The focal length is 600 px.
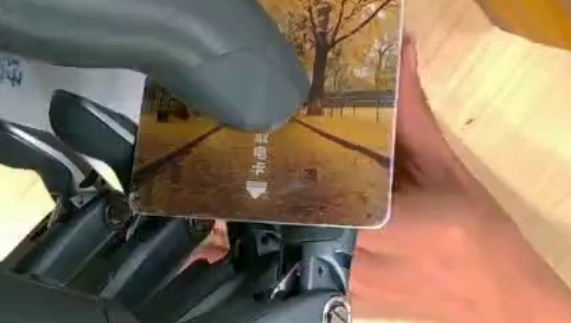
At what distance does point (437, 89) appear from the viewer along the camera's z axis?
0.912 feet

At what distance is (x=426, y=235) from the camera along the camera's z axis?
0.248m

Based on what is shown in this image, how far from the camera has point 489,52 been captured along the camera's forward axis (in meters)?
0.280

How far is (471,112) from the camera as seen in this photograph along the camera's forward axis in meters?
0.288

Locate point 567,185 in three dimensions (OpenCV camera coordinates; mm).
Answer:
(156, 14, 329)

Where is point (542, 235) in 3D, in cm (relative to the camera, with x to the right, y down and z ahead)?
(14.5, 4.2, 33.4)

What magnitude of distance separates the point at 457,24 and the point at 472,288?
0.116 meters

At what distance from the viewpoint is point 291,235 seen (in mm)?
130

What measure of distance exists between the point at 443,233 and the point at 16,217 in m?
0.175

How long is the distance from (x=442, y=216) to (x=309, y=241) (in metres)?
0.133

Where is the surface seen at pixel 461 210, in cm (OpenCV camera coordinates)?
(7.3, 2.1, 24.8)

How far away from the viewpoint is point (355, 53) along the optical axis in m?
0.123

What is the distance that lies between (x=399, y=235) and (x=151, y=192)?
0.143 meters

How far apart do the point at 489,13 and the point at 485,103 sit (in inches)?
1.78

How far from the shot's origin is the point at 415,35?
264 mm

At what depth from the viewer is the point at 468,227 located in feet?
0.812

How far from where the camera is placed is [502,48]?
0.925 ft
